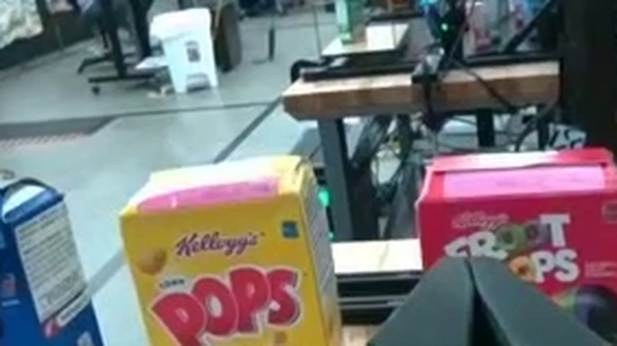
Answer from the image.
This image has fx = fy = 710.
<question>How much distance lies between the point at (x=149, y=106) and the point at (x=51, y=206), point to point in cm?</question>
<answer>499</answer>
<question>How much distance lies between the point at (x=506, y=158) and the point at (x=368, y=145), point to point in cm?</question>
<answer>187</answer>
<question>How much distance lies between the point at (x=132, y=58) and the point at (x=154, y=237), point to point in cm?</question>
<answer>602</answer>
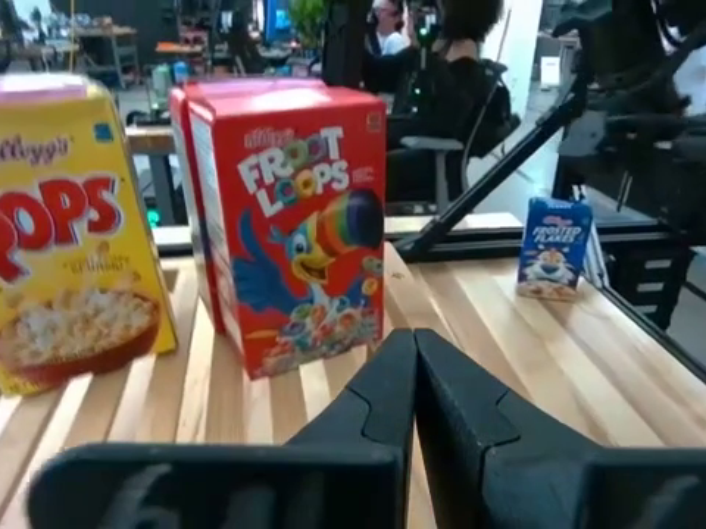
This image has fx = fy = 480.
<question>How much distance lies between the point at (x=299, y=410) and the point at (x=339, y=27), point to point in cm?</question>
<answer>51</answer>
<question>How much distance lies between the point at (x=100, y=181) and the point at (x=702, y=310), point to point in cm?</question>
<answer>277</answer>
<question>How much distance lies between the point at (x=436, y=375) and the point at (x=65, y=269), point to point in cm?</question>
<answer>19</answer>
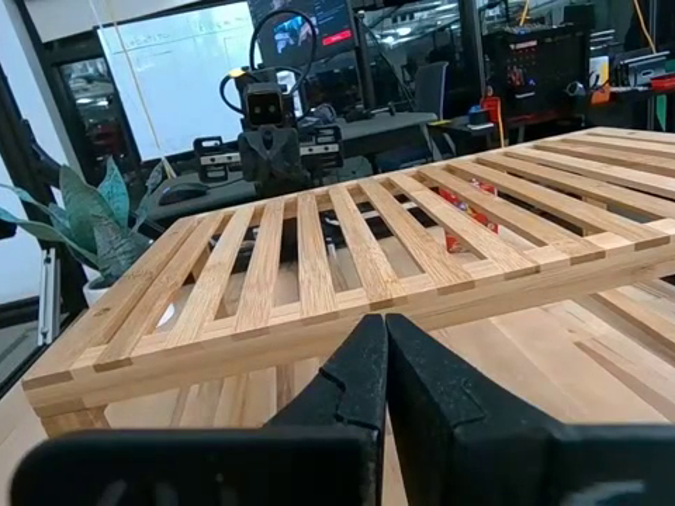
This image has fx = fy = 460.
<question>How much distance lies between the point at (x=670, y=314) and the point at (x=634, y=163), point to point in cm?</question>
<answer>19</answer>
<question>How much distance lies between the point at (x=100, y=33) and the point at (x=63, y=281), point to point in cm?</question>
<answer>315</answer>
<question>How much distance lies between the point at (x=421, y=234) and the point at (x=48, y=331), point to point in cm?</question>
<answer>62</answer>
